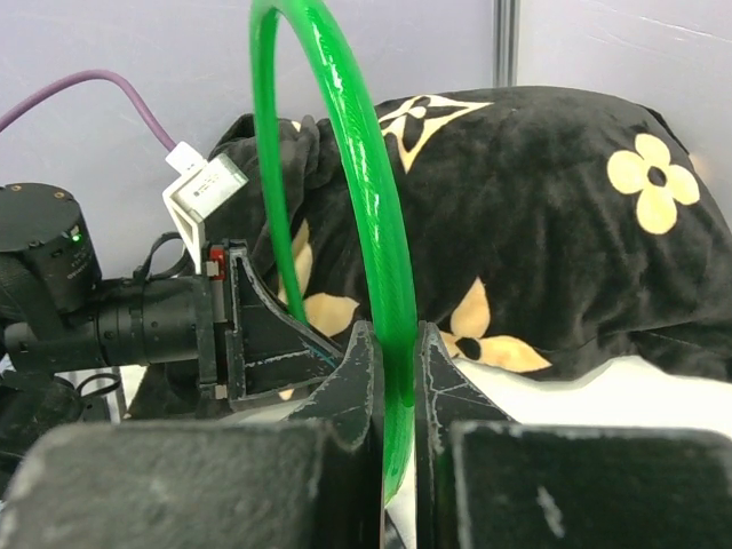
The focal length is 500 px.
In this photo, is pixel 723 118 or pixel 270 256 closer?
pixel 270 256

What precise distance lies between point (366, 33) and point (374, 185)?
26.50 inches

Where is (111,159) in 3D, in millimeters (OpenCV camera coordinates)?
(-322, -147, 658)

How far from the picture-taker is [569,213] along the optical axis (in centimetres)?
44.6

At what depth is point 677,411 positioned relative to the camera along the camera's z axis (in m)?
0.460

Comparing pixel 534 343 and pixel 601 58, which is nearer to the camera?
pixel 534 343

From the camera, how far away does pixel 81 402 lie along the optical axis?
0.469m

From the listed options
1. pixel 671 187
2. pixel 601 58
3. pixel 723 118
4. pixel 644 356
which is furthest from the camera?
pixel 601 58

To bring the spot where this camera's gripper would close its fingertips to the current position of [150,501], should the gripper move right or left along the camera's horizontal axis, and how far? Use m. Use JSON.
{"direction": "left", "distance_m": 0.025}

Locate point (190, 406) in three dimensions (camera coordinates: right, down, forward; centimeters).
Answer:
(-18.8, 14.3, 55.1)

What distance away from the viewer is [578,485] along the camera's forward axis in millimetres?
31

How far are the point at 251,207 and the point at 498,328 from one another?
28.2 cm

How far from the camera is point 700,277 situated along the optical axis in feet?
1.455

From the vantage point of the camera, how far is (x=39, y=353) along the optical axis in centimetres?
30.4

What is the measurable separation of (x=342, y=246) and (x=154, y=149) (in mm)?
353

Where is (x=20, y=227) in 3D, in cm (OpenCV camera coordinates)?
(-17.3, -2.4, 26.3)

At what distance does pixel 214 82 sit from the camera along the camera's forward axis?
2.155 ft

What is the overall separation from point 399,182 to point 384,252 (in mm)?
372

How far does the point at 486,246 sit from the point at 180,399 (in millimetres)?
370

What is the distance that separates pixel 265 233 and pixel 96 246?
0.376 m

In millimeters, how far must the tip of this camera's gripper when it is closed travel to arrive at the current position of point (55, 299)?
219

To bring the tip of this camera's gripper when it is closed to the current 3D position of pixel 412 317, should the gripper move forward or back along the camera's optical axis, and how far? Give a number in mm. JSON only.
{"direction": "back", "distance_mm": 24}

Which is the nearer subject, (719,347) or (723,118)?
(719,347)

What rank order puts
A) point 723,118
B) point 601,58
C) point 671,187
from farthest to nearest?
point 601,58, point 723,118, point 671,187

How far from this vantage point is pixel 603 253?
44.7 cm

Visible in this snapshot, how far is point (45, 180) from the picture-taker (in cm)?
63.8

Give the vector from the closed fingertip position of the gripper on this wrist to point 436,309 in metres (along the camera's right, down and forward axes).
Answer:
(0.060, 0.018, 0.346)
